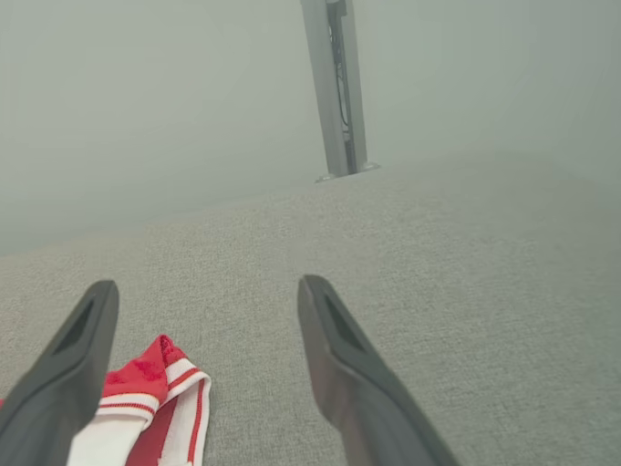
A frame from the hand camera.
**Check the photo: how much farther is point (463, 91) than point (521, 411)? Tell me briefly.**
Point (463, 91) sits 53.8 centimetres further back.

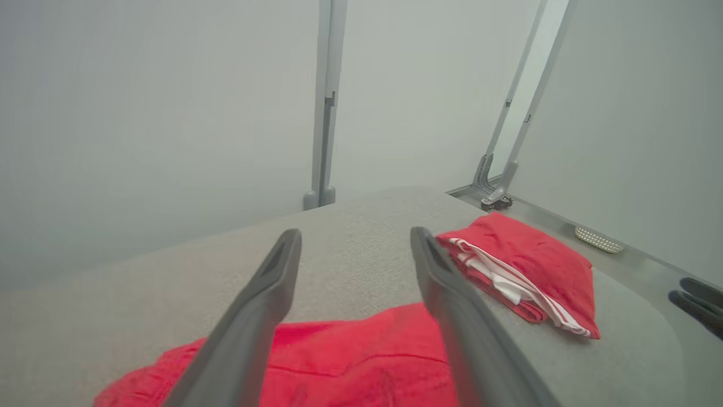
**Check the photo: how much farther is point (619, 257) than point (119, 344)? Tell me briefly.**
Point (619, 257) sits 95.0 centimetres further back.

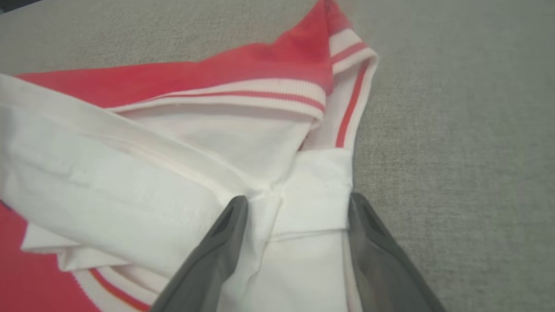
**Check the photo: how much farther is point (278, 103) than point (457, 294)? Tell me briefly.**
Point (278, 103) sits 3.5 centimetres further back.

